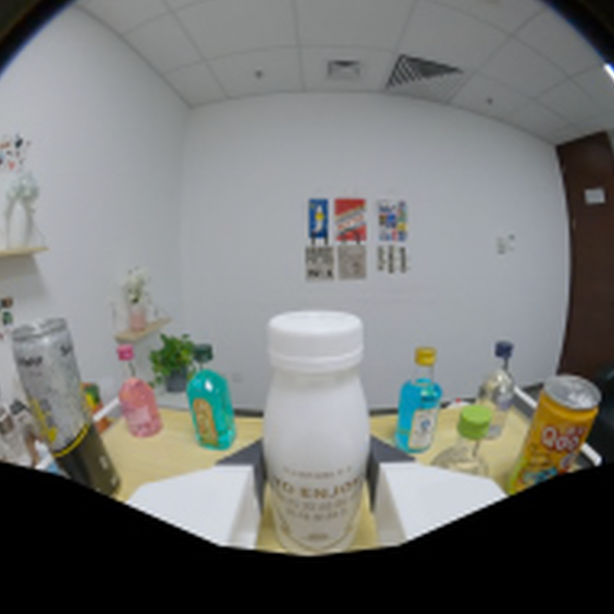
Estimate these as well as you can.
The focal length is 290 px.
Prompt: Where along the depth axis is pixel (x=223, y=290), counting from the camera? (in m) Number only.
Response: 1.960

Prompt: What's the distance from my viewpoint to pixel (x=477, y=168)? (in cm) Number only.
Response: 172.6

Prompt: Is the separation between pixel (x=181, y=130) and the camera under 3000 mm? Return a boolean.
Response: True

